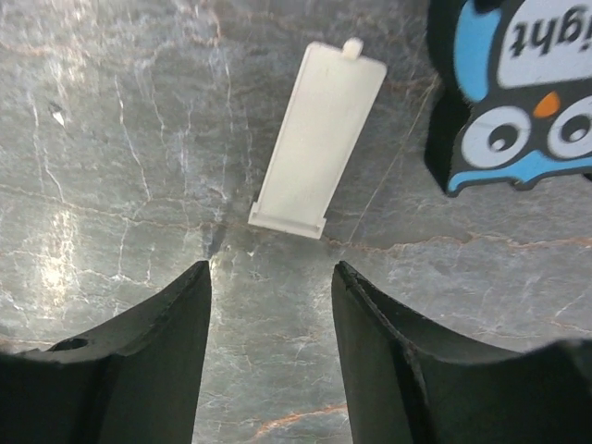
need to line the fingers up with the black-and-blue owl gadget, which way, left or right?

Right.

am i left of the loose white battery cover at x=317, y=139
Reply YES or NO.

YES.

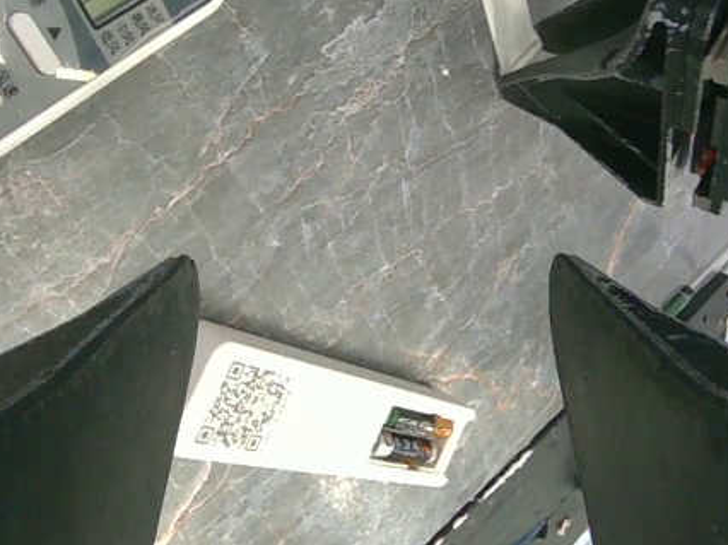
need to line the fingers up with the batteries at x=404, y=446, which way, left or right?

Right.

